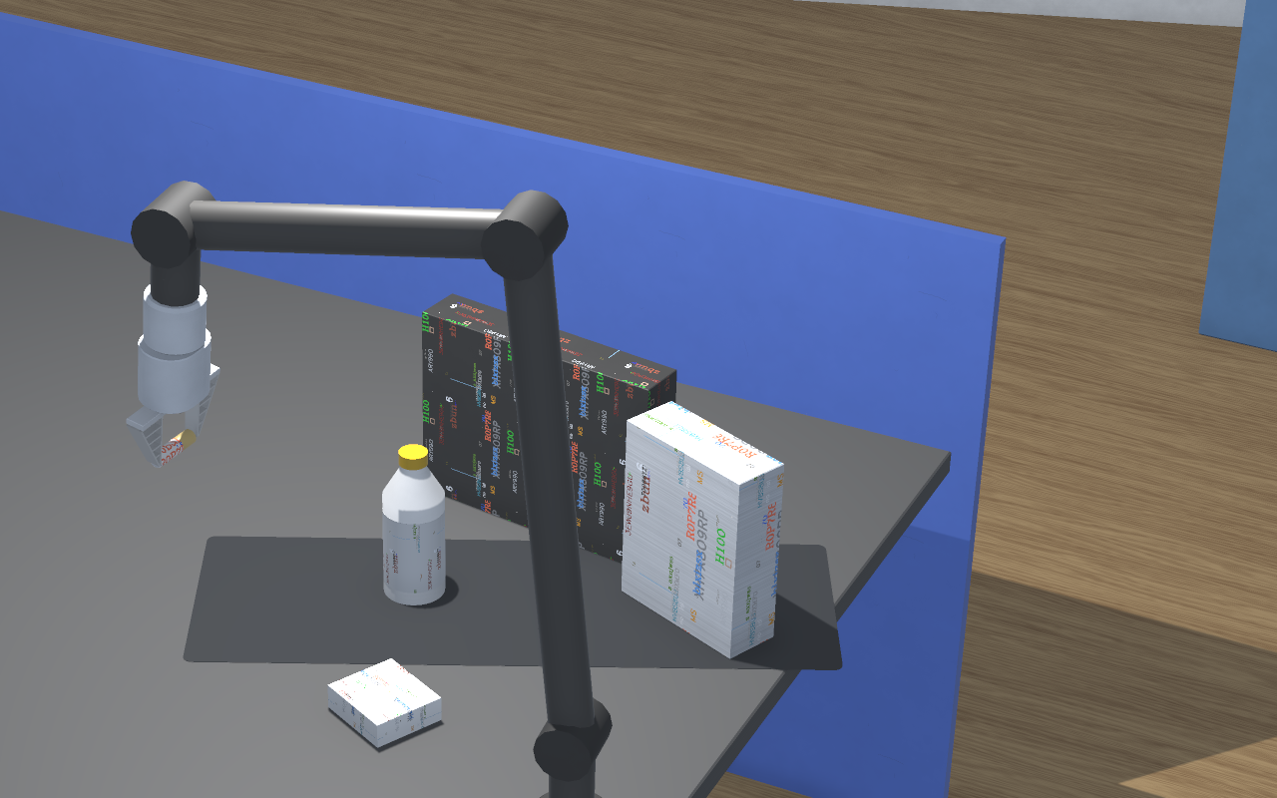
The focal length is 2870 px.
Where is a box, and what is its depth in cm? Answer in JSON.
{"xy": [384, 702], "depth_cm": 276.1}
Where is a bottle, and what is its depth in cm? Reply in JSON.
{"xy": [413, 531], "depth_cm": 291.3}
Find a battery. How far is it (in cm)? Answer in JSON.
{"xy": [177, 446], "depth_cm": 255.7}
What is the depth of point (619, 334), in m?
3.49
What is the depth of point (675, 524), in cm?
288.5
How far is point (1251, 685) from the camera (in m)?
3.93
